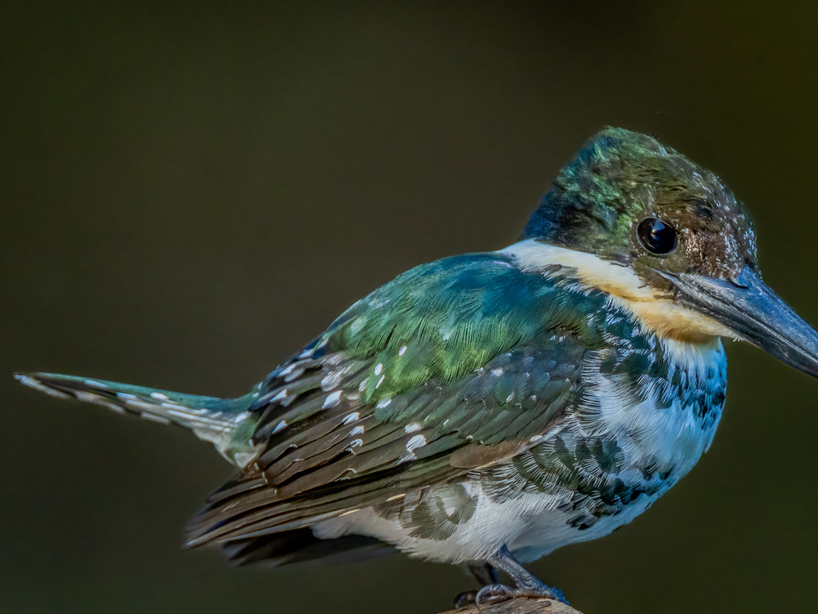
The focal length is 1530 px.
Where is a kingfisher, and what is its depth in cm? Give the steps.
Pixel: (503, 385)
Endpoints: (188, 529), (760, 272)
Size in the image = sqrt((760 - 188)^2 + (529 - 272)^2) = 627 px
Actual size ≈ 12.7 cm
Distance = focal length * actual size / size in the image = 1530 * 12.7 / 627 = 31.0 cm
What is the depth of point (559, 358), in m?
0.301
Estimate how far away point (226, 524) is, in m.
0.317
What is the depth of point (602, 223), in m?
0.316
